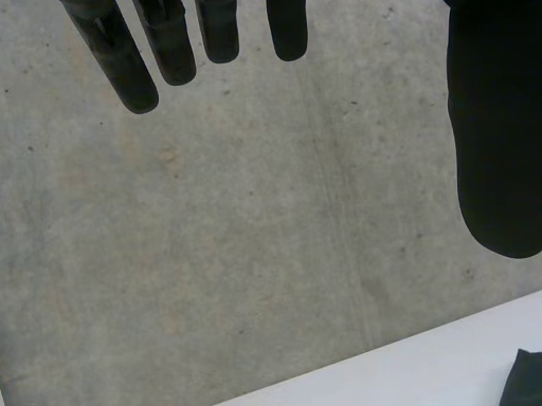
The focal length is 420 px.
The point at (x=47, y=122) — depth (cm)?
64.9 cm.
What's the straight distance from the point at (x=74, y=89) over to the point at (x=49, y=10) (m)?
0.127 m.
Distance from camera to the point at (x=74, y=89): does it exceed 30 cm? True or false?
True.
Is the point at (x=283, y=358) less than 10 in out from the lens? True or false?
False.
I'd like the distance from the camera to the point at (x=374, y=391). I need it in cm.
60.1 cm.
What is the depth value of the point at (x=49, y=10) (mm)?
643 mm.
